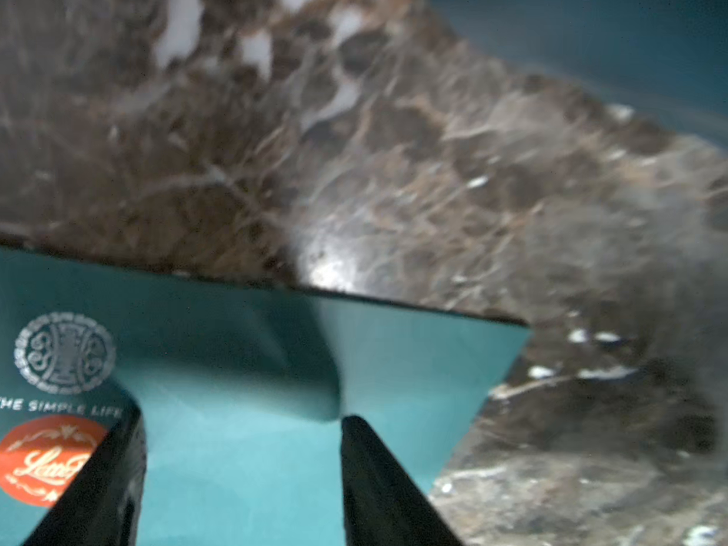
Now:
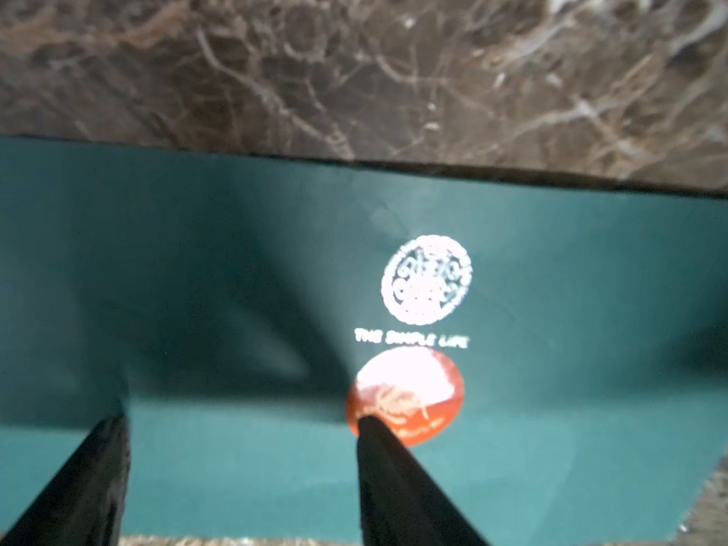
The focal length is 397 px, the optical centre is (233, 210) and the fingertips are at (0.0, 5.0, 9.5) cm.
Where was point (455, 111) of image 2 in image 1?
[66, 162]
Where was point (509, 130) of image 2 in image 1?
[136, 188]
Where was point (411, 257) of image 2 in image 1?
[44, 332]
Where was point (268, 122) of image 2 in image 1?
out of view
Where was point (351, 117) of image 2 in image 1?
out of view
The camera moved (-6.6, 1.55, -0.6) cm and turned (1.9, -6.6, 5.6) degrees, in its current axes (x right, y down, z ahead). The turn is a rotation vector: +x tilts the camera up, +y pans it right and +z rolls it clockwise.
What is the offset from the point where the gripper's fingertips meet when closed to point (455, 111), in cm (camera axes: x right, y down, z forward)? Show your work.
In image 1: (66, 162)
Lens distortion: small
Without the rotation = (66, 162) rotated by (-1.9, 6.6, -5.6) degrees = (115, 191)
Disparity in x = 115 - 455 = -340 px
Pixels from centre = 115 - 233 = -118 px
Depth = (focal length * move right - pixels from centre * move ahead) / disparity = (397 * (-6.6) - (-118) * (-0.6)) / (-340) = (-2620.2 - 70.8) / (-340) = -2691 / (-340) = 7.9 cm
Right of the camera = (x - centre x) * depth / focal length = (455 - 233) * 7.9 / 397 = 4.4 cm
Down from the camera = (y - centre y) * depth / focal length = (111 - 210) * 7.9 / 397 = -2.0 cm
From the fingertips = (right, down, depth) - fingertips = (4.4, -2.0, 7.9) - (0.0, 5.0, 9.5) = (4.4, -7.0, -1.6) cm
If I closed now, would that point be between the fingertips? no
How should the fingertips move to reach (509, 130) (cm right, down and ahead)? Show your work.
In image 1: (136, 188)
Lens distortion: small
Without the rotation = (136, 188) rotated by (-1.9, 6.6, -5.6) degrees = (182, 209)
Disparity in x = 182 - 509 = -327 px
Pixels from centre = 182 - 233 = -51 px
Depth = (focal length * move right - pixels from centre * move ahead) / disparity = (397 * (-6.6) - (-51) * (-0.6)) / (-327) = (-2620.2 - 30.6) / (-327) = -2650.8 / (-327) = 8.1 cm
Right of the camera = (x - centre x) * depth / focal length = (509 - 233) * 8.1 / 397 = 5.6 cm
Down from the camera = (y - centre y) * depth / focal length = (130 - 210) * 8.1 / 397 = -1.6 cm
From the fingertips = (right, down, depth) - fingertips = (5.6, -1.6, 8.1) - (0.0, 5.0, 9.5) = (5.6, -6.6, -1.4) cm
If I closed now, would that point be between the fingertips? no
